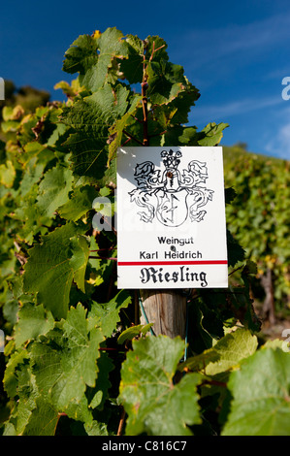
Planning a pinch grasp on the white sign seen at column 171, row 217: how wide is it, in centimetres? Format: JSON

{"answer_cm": 17.8}

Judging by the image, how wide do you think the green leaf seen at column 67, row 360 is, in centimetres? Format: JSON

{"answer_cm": 11.4}

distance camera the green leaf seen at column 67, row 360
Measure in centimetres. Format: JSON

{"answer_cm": 90.8}

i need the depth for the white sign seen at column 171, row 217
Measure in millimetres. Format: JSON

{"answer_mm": 908}

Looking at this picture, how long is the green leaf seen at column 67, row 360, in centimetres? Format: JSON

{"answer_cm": 16.9}

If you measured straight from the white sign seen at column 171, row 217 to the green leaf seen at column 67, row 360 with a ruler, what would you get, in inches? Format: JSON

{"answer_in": 11.5}

